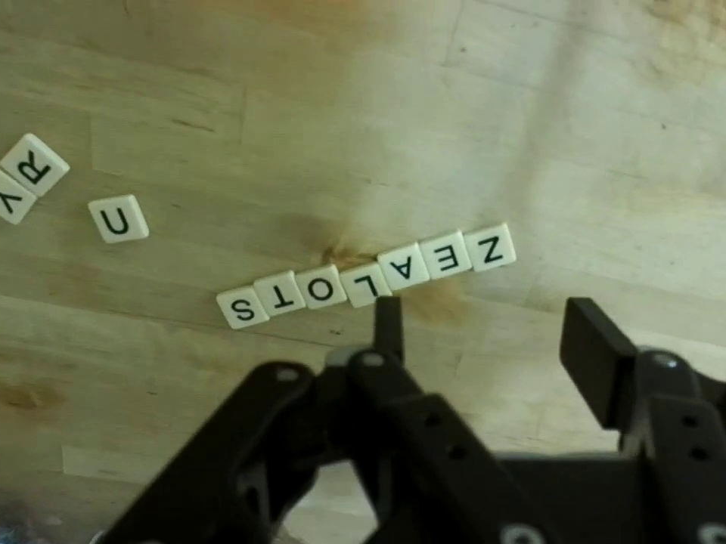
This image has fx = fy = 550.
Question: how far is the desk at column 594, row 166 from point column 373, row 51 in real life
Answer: Straight line: 9.8 cm.

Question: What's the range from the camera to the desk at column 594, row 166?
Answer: It's roughly 21.8 cm from the lens.

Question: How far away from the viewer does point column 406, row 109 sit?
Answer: Its depth is about 20.9 cm.

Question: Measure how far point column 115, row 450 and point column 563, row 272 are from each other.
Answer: Somewhere around 25.2 cm.

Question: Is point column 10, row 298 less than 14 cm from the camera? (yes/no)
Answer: no

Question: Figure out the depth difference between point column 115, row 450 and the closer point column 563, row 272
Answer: by 6.3 cm

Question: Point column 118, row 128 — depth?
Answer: I'd estimate 21.5 cm.

